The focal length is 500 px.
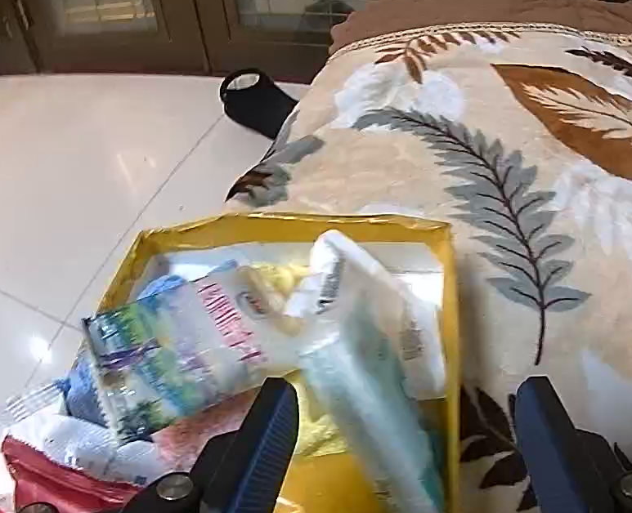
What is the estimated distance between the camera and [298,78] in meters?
1.278

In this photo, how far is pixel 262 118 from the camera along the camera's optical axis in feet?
3.505

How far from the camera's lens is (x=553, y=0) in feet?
1.563

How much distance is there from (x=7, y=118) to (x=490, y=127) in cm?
168.5

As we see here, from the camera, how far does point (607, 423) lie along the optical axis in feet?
0.696

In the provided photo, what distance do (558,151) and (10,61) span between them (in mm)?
2095

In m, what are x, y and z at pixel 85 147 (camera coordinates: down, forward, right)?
(-0.284, 1.226, -0.624)

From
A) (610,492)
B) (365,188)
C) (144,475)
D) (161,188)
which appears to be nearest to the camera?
(610,492)

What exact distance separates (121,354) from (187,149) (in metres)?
1.015

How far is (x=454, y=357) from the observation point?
0.657 ft

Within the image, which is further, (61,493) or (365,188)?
(365,188)

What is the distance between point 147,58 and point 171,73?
9.9 centimetres

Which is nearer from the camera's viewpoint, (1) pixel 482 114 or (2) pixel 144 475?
(2) pixel 144 475

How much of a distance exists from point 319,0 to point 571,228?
100.8 centimetres

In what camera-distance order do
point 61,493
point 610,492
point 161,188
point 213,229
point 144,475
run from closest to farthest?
point 610,492, point 61,493, point 144,475, point 213,229, point 161,188

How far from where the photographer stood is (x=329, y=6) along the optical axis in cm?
109.2

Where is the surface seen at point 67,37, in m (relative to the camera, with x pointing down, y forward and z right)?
(-0.736, 1.470, -0.887)

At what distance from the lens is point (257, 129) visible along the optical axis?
3.611ft

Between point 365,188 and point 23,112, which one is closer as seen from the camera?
point 365,188

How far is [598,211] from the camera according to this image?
29.3cm

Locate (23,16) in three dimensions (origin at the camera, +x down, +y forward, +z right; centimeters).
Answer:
(-85.7, 147.7, -112.1)

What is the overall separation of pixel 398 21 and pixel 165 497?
1.718ft

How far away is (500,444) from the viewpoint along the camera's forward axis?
217mm
